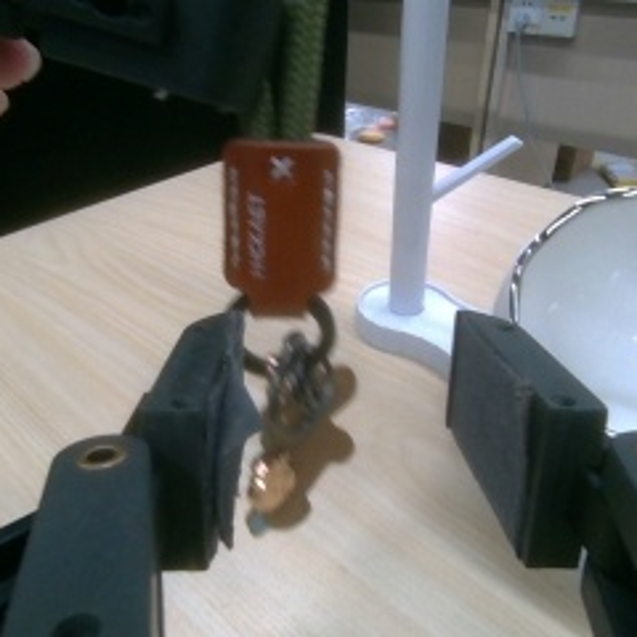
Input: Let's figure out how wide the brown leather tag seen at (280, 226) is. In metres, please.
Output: 0.023 metres
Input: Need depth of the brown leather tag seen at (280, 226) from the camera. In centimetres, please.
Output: 11.7 centimetres
